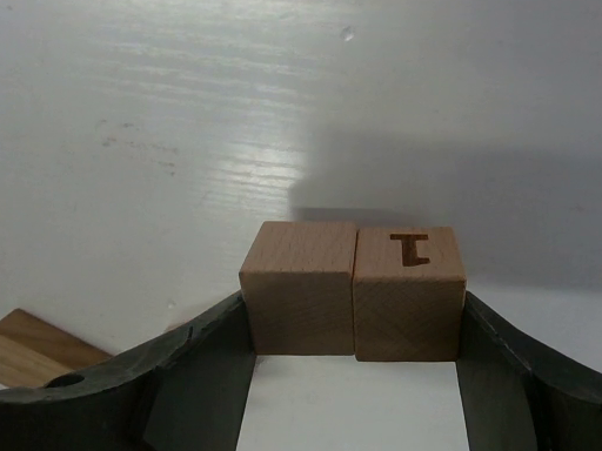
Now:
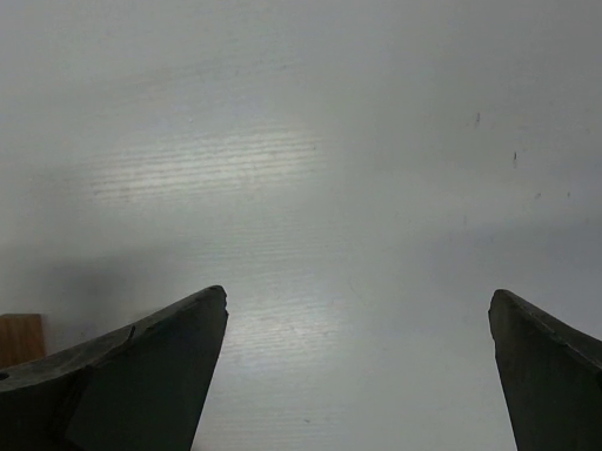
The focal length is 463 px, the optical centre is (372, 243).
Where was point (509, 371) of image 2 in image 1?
on the gripper
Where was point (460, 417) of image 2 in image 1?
out of view
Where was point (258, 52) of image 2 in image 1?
out of view
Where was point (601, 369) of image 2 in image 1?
on the gripper
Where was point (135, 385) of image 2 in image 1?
on the gripper
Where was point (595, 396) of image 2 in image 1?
on the gripper
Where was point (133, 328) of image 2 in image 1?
on the gripper
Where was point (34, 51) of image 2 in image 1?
out of view
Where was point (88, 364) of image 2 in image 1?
on the gripper
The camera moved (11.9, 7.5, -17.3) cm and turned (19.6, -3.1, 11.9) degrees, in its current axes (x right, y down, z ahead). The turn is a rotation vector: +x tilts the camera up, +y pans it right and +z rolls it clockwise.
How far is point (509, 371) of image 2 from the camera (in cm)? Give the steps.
Same point in image 1: it moves with the camera, so can't triangulate
Estimated depth ≈ 12.8 cm
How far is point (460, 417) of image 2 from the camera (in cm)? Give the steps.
Same point in image 1: out of view, so can't triangulate
Estimated depth ≈ 33.8 cm
